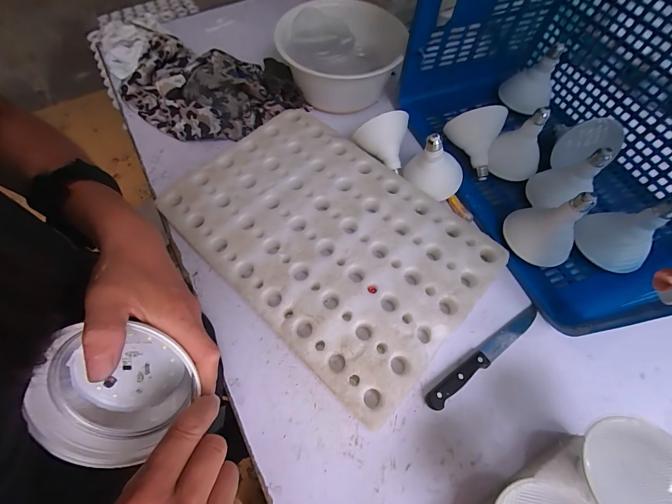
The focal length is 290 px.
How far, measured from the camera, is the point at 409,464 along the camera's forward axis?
398 mm

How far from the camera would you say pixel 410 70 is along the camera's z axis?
614 mm

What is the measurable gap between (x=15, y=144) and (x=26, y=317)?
0.211 meters

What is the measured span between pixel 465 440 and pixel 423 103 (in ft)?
2.159

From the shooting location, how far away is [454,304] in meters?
0.463

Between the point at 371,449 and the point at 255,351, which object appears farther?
the point at 255,351

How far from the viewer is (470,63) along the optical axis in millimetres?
640

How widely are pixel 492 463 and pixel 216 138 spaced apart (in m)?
0.763

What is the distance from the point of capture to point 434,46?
57.6 centimetres

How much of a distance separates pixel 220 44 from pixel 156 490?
3.242ft

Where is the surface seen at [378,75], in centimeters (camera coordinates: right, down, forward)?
(8.3, -34.9, 57.7)

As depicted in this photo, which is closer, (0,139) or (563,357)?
(0,139)

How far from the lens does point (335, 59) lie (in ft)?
2.073

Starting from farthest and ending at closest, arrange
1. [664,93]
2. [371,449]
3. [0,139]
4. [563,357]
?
[664,93] > [563,357] > [371,449] > [0,139]

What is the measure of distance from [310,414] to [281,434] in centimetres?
4.7

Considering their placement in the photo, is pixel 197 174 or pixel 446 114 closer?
pixel 197 174

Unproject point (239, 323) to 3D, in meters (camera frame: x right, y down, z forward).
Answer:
(-0.161, 0.119, 0.486)

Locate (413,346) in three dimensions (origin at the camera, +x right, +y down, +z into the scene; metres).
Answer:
(0.114, 0.140, 0.430)

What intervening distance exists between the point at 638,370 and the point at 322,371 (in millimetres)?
477

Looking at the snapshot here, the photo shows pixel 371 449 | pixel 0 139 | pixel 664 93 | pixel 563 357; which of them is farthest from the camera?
pixel 664 93

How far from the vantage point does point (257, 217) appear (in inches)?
21.02

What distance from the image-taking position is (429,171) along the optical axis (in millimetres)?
537

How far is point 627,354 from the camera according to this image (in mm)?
444
